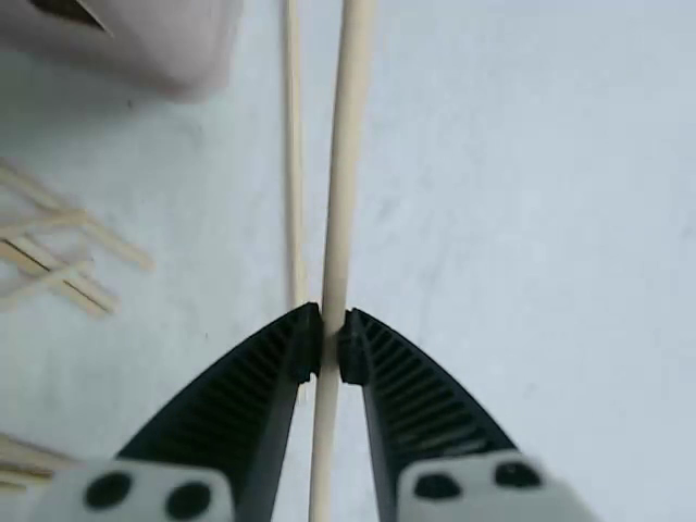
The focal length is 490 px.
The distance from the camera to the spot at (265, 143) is 23 centimetres.
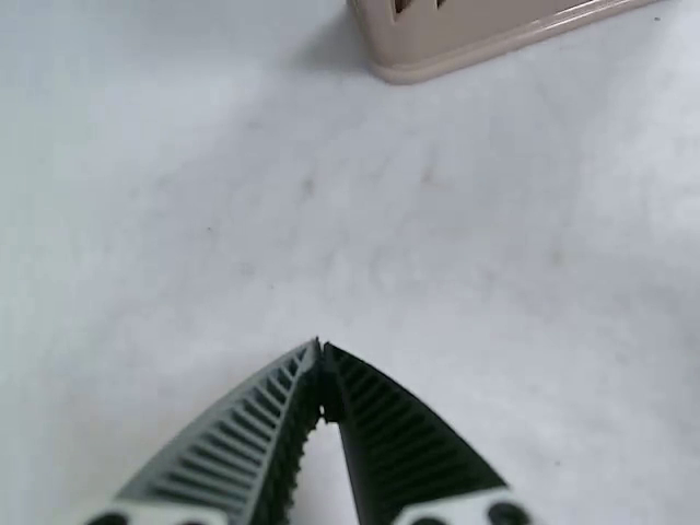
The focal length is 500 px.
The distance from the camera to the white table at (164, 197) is 18 centimetres.
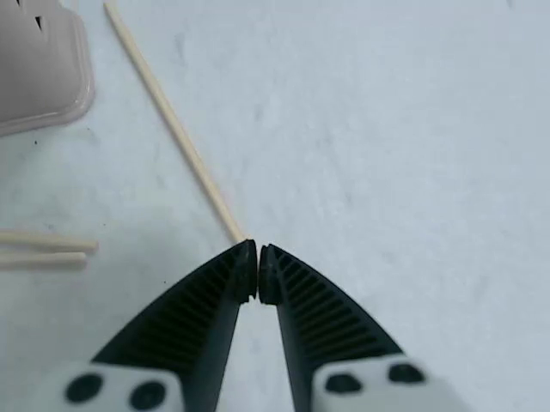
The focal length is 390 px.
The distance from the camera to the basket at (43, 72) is 18 centimetres.
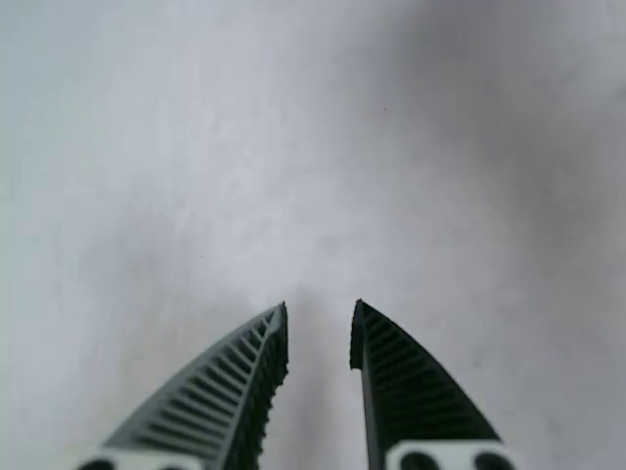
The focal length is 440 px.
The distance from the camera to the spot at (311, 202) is 16 centimetres.
